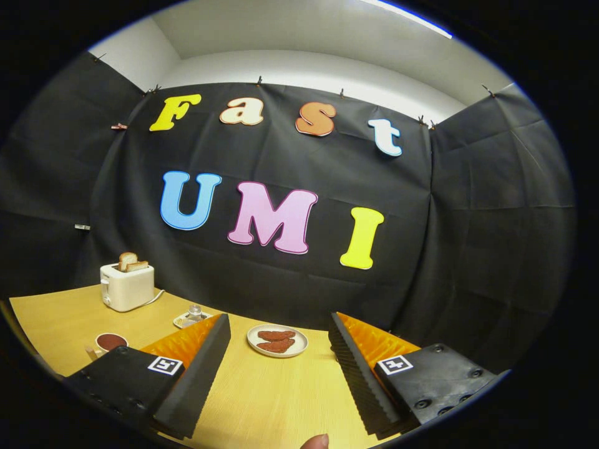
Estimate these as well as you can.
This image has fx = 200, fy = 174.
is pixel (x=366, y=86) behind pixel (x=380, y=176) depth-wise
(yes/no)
Yes

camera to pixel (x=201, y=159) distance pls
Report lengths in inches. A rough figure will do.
Approx. 34 inches

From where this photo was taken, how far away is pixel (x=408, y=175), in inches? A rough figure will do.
Approx. 36 inches

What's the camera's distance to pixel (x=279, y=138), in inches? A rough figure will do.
Approx. 35 inches

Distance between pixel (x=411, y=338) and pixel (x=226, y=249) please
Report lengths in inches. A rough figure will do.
Approx. 39 inches

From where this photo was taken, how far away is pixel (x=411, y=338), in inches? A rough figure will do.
Approx. 28 inches

